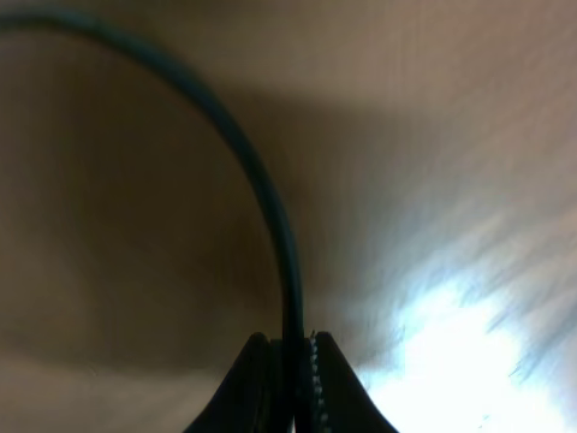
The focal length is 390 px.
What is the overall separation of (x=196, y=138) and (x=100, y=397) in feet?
0.269

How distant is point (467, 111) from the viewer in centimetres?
10.1

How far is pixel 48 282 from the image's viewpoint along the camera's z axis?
11.2 centimetres

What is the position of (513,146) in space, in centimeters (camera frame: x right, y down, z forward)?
(5.9, -1.9, 10.2)

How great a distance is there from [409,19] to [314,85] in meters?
0.029

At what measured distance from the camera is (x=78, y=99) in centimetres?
10.6

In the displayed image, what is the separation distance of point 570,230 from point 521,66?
0.046 meters

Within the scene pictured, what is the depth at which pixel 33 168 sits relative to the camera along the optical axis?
109 mm

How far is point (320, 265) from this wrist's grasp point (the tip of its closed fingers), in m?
0.026

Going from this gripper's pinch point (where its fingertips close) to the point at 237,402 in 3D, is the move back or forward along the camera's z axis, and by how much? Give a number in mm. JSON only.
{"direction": "back", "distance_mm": 33}

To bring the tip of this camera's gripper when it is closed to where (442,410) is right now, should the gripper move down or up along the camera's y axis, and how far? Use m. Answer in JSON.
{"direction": "down", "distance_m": 0.023}

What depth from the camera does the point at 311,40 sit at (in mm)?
101

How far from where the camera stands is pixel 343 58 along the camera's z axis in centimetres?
10.1

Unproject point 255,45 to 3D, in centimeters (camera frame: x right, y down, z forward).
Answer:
(-0.9, -4.5, 10.2)

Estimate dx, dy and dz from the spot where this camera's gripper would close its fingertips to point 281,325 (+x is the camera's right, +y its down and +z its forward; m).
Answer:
(-0.002, -0.003, 0.016)

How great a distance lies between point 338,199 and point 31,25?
94 millimetres

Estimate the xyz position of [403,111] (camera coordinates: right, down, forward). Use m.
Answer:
(0.030, -0.028, 0.102)

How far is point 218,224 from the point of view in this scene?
108 mm

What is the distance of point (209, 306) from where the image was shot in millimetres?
111

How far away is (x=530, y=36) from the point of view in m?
0.098

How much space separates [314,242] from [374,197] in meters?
0.020

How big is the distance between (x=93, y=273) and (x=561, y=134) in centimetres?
13.3
